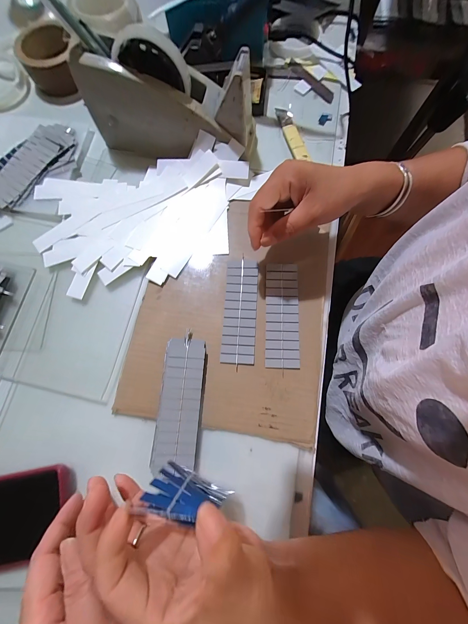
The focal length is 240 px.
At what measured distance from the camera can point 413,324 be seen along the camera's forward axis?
0.227m

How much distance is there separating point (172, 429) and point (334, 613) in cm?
17.9

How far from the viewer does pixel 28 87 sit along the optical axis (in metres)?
0.389

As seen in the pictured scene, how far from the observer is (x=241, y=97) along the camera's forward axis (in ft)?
0.905

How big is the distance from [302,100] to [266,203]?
0.940ft

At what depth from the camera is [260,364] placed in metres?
0.277

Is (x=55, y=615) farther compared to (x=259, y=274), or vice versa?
(x=259, y=274)

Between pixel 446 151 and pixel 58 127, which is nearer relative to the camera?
pixel 446 151

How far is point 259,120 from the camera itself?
36.4 cm

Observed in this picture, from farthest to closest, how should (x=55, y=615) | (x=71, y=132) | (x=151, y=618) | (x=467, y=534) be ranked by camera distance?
(x=71, y=132), (x=467, y=534), (x=55, y=615), (x=151, y=618)

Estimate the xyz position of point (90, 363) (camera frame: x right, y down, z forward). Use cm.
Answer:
(-17.1, 6.2, 28.7)

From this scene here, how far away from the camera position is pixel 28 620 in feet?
0.497

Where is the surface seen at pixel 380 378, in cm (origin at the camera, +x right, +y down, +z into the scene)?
(14.7, 6.6, 24.0)

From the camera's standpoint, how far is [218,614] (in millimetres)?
133

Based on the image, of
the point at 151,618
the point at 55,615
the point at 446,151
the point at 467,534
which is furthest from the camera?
the point at 446,151

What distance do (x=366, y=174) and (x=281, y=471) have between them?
1.042ft

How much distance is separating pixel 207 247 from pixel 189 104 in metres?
0.166

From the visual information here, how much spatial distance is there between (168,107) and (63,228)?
205mm

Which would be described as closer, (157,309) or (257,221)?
(257,221)

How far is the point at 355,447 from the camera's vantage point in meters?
0.335

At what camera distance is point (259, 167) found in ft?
1.119

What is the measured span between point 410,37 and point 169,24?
611mm

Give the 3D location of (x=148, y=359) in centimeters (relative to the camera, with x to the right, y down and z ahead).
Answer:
(-10.1, 5.6, 28.4)
